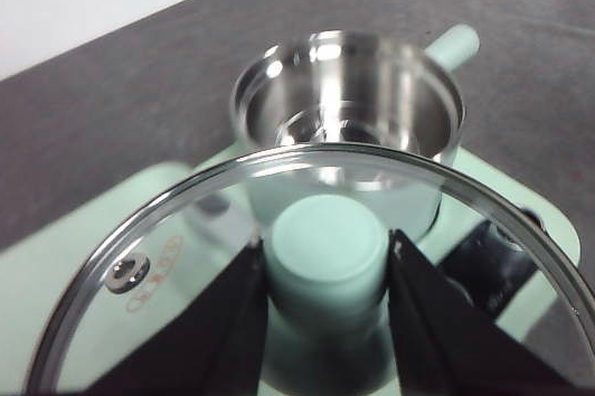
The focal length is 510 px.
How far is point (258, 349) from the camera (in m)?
0.099
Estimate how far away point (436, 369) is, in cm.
7.3
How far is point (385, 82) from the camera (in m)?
0.400
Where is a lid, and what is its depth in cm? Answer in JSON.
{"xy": [280, 273], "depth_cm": 11.0}
